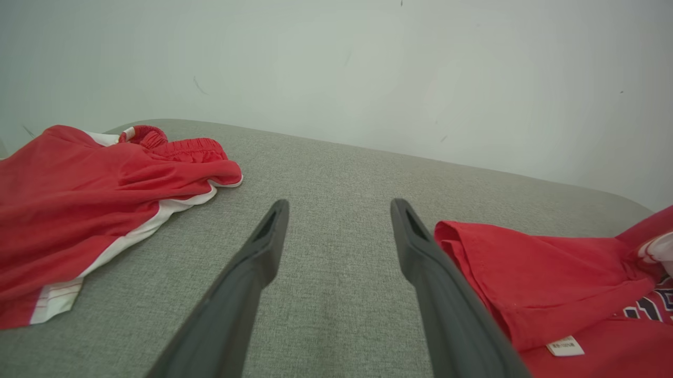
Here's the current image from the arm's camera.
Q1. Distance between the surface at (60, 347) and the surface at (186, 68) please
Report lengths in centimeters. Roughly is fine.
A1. 54

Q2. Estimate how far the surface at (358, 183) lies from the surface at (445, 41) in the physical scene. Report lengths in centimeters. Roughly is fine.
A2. 39

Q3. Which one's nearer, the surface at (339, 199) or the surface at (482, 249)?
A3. surface at (482, 249)

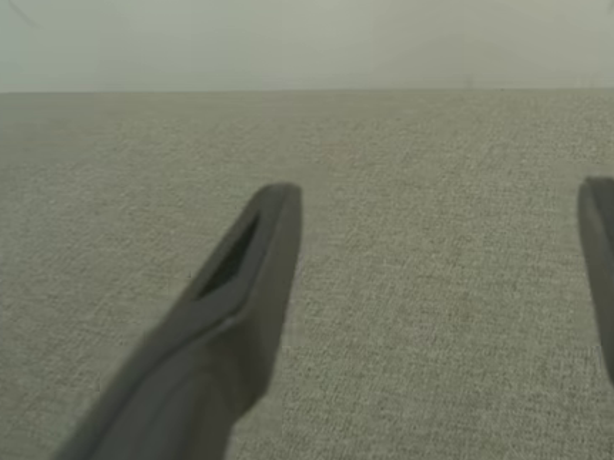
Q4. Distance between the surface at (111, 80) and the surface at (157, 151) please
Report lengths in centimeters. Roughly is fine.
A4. 36

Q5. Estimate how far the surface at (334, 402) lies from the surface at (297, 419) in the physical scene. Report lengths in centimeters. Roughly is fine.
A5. 1

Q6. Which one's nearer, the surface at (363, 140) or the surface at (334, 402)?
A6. surface at (334, 402)

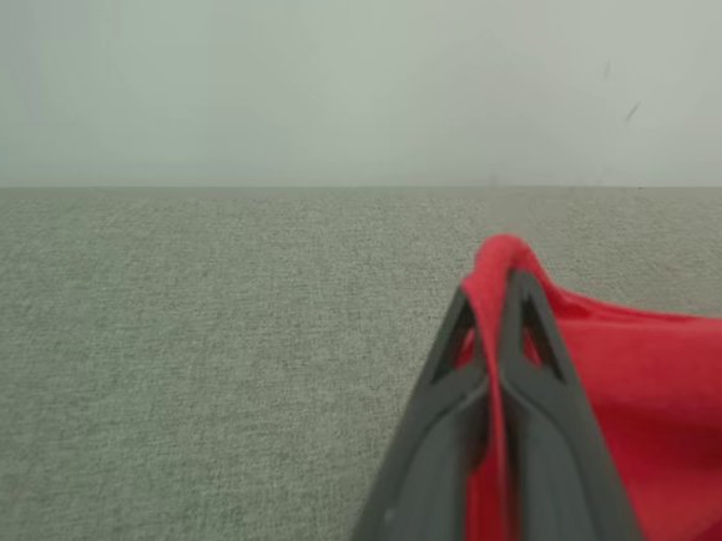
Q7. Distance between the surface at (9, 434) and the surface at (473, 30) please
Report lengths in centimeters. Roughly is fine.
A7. 38

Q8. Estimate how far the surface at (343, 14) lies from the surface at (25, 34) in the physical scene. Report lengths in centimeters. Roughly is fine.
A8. 20

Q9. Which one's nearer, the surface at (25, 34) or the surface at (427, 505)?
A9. surface at (427, 505)

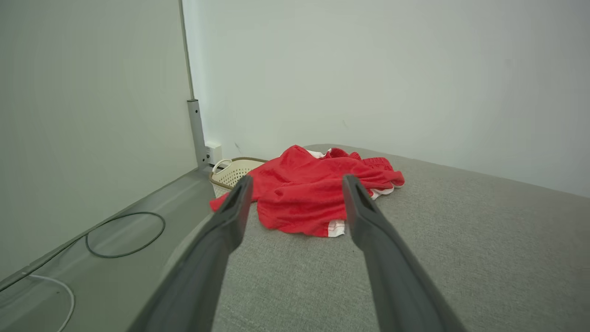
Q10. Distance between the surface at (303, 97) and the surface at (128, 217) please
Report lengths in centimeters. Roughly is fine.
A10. 78

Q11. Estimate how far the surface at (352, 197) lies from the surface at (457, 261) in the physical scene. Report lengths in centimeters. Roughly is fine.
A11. 24

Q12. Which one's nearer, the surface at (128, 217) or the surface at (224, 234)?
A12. surface at (224, 234)

